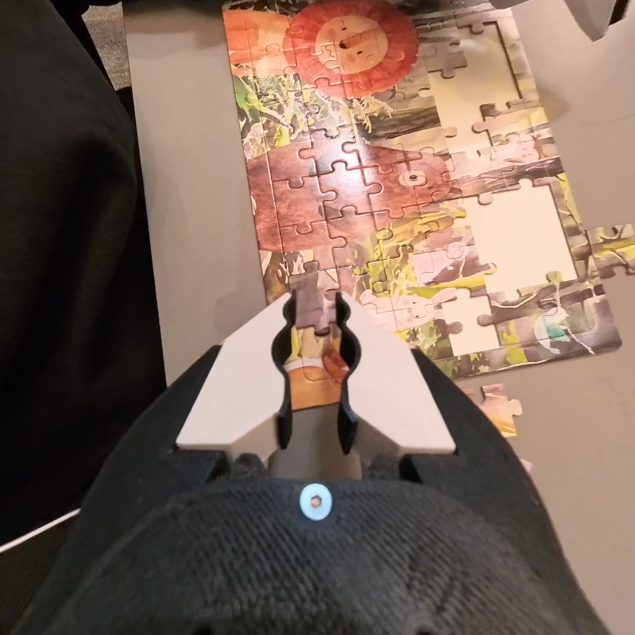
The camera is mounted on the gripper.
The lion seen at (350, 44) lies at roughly 0.199 m from the camera.
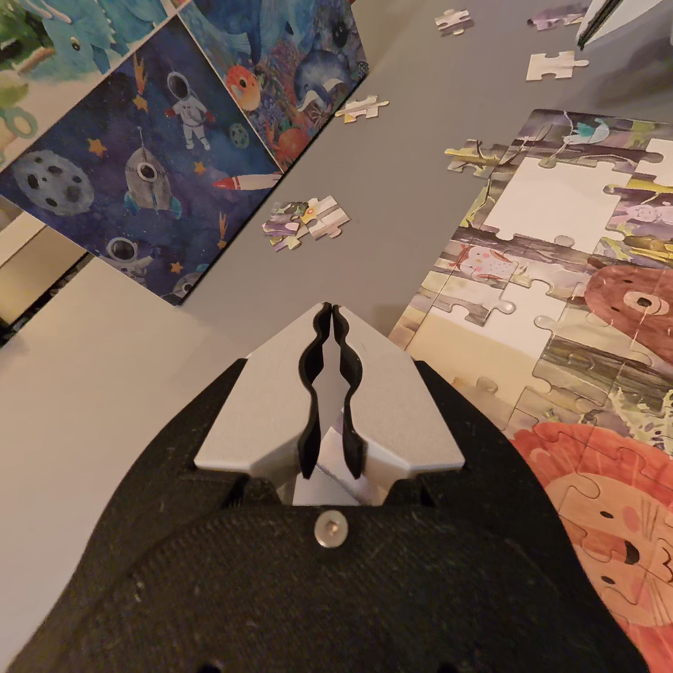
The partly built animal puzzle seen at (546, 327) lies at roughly 0.156 m from the camera.
